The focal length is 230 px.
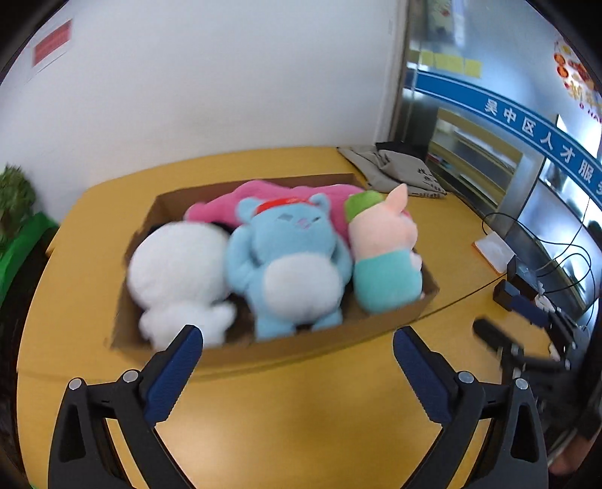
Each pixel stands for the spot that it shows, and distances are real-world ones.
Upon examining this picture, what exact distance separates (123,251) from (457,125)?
112.0cm

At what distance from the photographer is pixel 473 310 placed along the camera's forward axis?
1.170 feet

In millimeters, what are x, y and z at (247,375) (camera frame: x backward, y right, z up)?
(-271, -66, -151)

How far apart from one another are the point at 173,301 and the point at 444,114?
3.391 feet

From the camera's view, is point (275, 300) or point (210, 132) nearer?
point (275, 300)

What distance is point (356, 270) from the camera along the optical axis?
1.059ft

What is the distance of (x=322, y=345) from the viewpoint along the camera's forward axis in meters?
0.284

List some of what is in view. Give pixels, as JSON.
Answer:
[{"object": "pink plush", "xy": [271, 196]}]

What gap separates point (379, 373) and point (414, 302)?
4.35 inches

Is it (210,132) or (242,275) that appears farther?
(210,132)

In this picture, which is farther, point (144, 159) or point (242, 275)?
point (144, 159)

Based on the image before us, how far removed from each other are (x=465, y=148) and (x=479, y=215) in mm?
257

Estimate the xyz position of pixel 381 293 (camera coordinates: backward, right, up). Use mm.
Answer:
(-286, 108, -45)

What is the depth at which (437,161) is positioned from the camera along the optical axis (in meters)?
0.773

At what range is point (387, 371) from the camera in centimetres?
28.2

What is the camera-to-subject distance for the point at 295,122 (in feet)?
2.572

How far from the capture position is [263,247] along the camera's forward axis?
0.273m

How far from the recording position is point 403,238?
0.289 m
